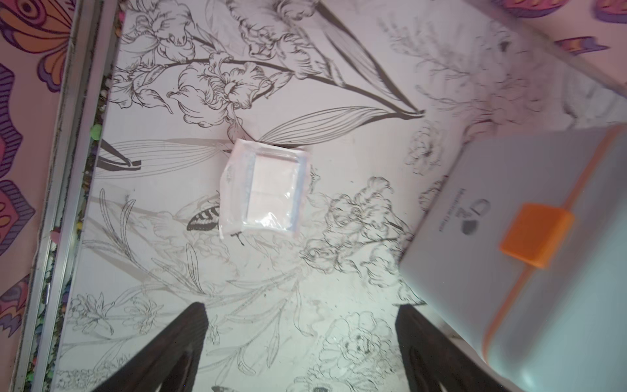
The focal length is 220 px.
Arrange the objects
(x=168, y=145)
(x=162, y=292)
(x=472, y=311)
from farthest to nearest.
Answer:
(x=162, y=292)
(x=168, y=145)
(x=472, y=311)

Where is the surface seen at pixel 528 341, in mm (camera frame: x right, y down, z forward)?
(165, 102, 160)

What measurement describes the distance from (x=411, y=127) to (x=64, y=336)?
464mm

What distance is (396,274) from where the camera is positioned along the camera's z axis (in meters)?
0.309

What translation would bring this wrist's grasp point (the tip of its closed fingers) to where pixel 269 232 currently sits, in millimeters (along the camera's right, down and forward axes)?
(-41, -5, 170)

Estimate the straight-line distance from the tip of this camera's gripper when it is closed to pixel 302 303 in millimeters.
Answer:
212

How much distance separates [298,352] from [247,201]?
0.690 feet

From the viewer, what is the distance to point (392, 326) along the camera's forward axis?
0.322m

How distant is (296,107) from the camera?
0.247m

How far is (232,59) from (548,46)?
41.1 centimetres

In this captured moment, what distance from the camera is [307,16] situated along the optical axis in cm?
23.4

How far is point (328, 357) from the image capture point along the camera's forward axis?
0.310 m

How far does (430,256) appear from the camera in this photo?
0.868 ft

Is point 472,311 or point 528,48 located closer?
point 472,311

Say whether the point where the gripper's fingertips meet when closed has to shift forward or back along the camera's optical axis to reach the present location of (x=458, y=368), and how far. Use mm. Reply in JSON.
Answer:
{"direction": "back", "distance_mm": 30}

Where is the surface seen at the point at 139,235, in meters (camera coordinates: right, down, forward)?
(-0.178, 0.044, 0.239)

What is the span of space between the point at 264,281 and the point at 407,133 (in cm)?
24.9

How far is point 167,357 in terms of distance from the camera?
6.3cm

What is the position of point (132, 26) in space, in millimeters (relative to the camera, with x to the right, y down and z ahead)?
(-161, -147, 208)

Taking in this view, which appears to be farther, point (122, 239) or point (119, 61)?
point (122, 239)

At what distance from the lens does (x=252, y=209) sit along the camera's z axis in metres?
0.254

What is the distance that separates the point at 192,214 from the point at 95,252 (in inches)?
4.18

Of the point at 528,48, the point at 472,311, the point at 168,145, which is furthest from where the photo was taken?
the point at 528,48

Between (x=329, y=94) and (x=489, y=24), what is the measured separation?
0.730ft

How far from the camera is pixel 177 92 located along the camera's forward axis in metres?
0.223

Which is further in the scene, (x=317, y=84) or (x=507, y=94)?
(x=507, y=94)

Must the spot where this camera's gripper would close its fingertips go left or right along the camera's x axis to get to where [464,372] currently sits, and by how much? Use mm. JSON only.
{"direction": "right", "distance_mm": 47}
